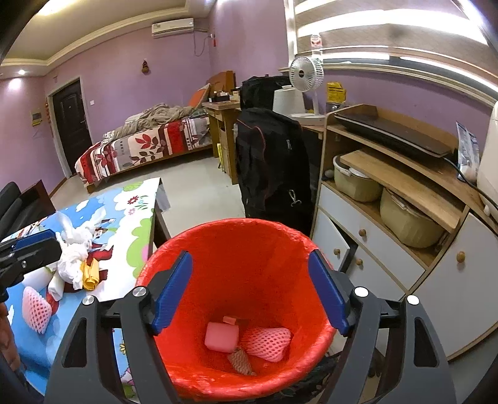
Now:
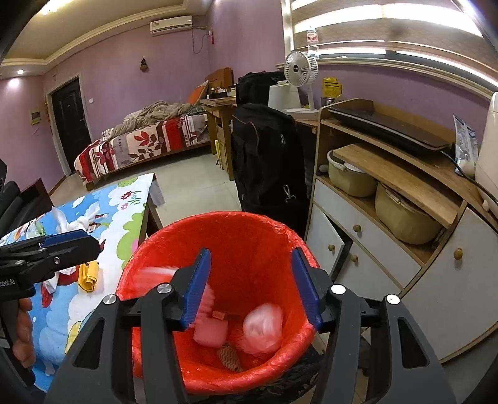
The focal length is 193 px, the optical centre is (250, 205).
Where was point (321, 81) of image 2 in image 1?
[325, 86]
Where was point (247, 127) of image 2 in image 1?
[252, 132]
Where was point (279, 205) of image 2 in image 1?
[283, 210]
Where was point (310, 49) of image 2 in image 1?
[313, 53]
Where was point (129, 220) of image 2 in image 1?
[137, 226]
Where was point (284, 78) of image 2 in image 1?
[289, 82]
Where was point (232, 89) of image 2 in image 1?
[235, 93]
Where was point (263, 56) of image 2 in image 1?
[266, 60]
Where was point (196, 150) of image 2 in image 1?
[198, 154]
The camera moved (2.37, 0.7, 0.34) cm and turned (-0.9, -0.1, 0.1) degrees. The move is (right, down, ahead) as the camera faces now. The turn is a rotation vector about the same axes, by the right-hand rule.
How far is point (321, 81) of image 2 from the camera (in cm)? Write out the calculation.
Match in image 1: (325, 86)
Lens distortion: too large to triangulate
Depth by eye ≈ 81.2 cm
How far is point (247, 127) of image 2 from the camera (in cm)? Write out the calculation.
Match in image 1: (252, 132)
Lens distortion: small
With the camera's turn undone = (252, 132) rotated by (0.9, 0.1, -0.1) degrees = (252, 129)
Disparity in x = 252 - 247 = 5 px, too small to triangulate
Depth by eye ≈ 68.6 cm
